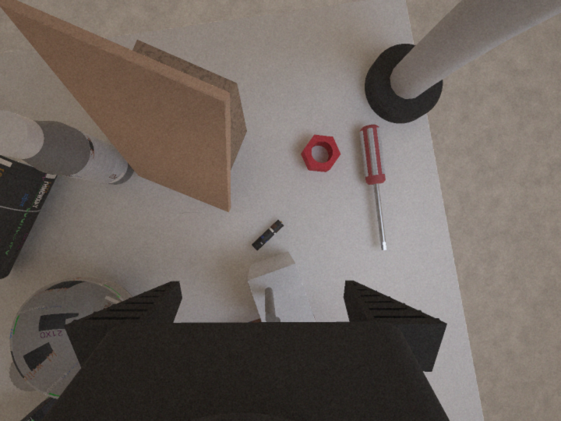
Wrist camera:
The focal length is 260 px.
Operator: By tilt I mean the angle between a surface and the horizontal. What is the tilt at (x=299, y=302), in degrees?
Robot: 0°
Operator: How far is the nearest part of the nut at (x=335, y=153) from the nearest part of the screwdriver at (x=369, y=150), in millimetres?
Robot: 28 millimetres
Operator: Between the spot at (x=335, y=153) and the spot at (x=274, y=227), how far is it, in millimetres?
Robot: 111 millimetres
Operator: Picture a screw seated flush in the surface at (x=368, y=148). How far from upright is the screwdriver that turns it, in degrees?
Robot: 50°
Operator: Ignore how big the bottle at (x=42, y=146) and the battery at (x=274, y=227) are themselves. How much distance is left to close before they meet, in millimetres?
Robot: 162 millimetres
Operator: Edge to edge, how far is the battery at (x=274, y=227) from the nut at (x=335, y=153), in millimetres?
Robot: 70 millimetres
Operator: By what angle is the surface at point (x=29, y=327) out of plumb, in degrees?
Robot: 16°
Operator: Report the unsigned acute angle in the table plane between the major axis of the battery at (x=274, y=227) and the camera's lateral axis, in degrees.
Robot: 43°
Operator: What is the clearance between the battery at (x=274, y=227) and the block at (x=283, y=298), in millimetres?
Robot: 14 millimetres
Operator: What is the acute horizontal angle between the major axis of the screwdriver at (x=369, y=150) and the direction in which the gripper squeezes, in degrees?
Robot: 83°
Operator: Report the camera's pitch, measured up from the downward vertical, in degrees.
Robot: 4°
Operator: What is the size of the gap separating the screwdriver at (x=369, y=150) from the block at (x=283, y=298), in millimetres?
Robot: 106 millimetres
